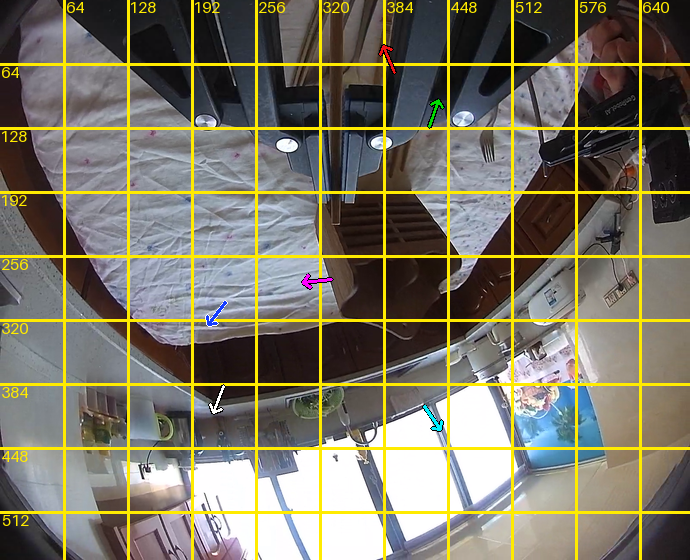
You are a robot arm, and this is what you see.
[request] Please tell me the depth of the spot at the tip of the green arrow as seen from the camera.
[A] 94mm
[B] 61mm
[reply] B
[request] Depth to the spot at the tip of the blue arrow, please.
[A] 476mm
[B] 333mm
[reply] A
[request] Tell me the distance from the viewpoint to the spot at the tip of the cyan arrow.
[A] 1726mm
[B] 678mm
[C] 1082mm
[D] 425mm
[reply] A
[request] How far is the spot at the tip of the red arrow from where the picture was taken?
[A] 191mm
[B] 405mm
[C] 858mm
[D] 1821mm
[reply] A
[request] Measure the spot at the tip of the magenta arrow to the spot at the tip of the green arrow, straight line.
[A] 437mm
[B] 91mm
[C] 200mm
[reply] A
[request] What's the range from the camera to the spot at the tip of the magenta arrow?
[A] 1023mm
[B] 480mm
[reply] B
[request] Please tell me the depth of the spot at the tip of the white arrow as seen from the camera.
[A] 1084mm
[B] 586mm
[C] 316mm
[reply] A
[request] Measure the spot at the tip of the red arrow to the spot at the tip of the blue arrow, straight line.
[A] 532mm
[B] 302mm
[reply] A
